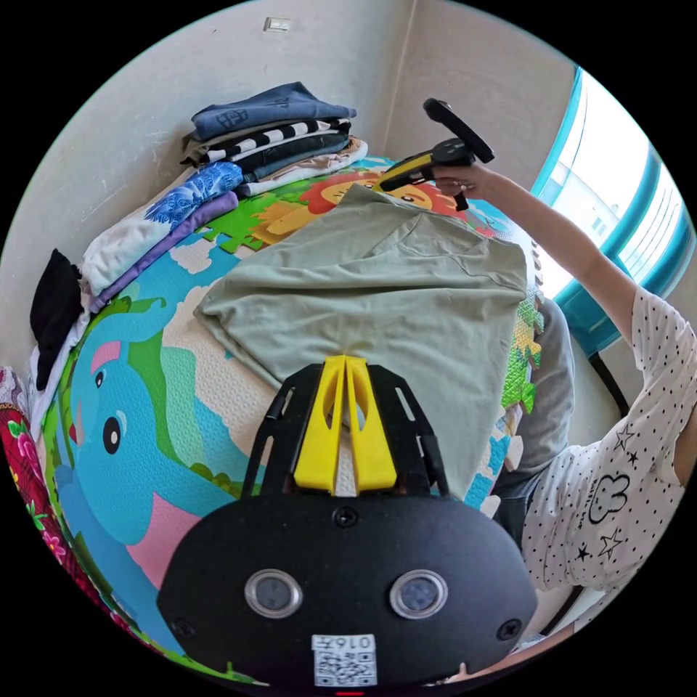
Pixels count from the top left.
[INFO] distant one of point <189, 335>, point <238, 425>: point <189, 335>
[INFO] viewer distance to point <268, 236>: 37.3 centimeters
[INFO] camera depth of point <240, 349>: 25.3 centimeters
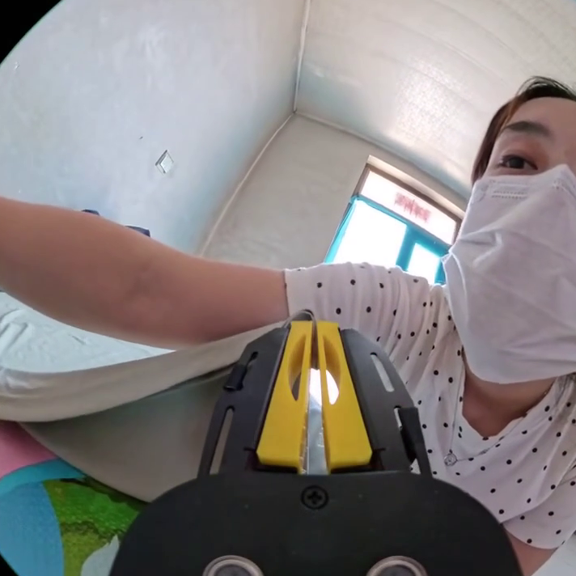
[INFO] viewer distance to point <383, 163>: 291.4 centimeters
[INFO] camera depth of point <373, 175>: 303.3 centimeters
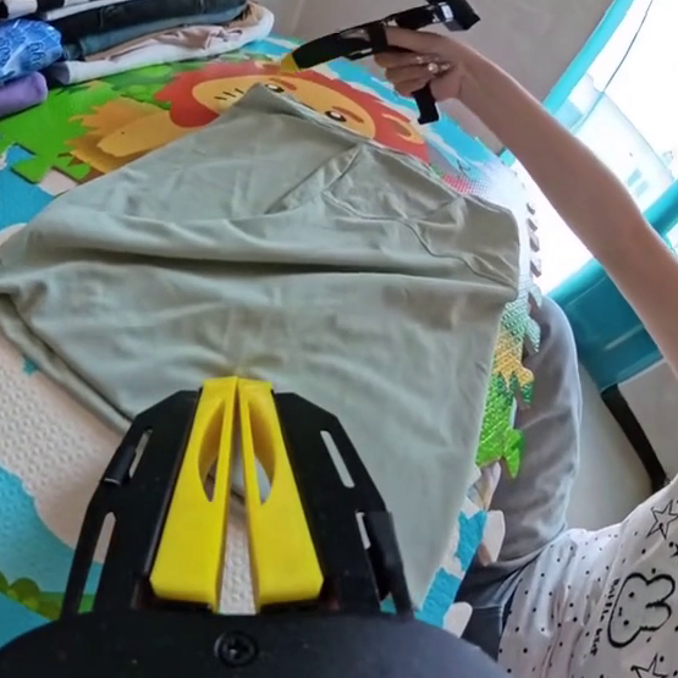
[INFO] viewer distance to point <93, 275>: 22.2 centimeters
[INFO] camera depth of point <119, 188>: 28.8 centimeters
